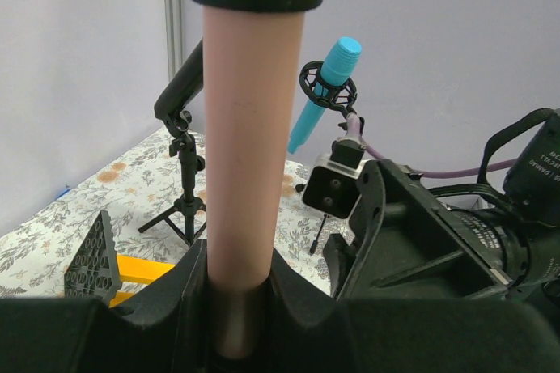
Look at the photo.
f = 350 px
Which side of the black mic near (179, 81) would you tap to send it away from the middle of the picture, right or left?
right
Tapping the black mic near (179, 81) on its right edge sends it which way, toward the centre or away from the centre of the image?
away from the centre
To put the dark grey studded plate near (92, 259) at the image centre by sliding the object itself, should it move right or left?
right
